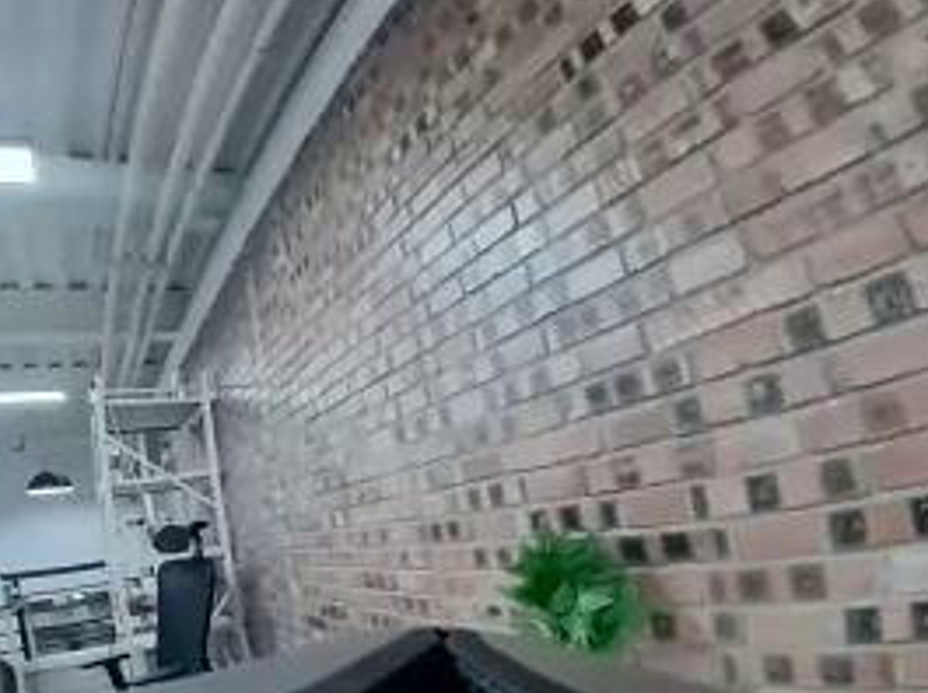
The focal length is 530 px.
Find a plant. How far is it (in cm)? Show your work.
Pixel: (572, 593)
Opposite edges: (509, 595), (635, 595)
Size in the image = 635 − 509 = 126 px
Physical size ≈ 18.1 cm
Depth = focal length × physical size ÷ size in the image = 530 × 18.1 ÷ 126 = 76.1 cm
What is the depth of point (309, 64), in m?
1.67
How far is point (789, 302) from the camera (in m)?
0.57
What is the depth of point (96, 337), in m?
3.39
